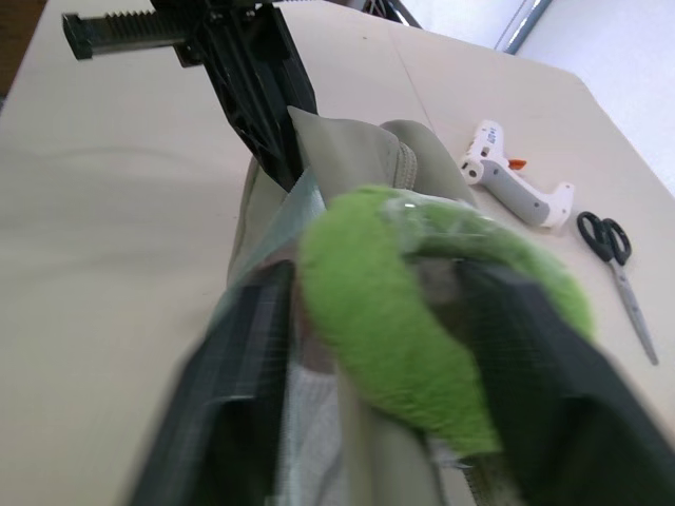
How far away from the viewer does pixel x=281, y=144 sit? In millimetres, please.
147 mm
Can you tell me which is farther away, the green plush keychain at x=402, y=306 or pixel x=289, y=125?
pixel x=289, y=125
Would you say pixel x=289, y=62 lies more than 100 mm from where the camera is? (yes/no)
yes
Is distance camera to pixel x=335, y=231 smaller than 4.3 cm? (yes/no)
no
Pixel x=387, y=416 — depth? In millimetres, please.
81 mm
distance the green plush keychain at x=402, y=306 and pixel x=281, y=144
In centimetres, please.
8.8 cm
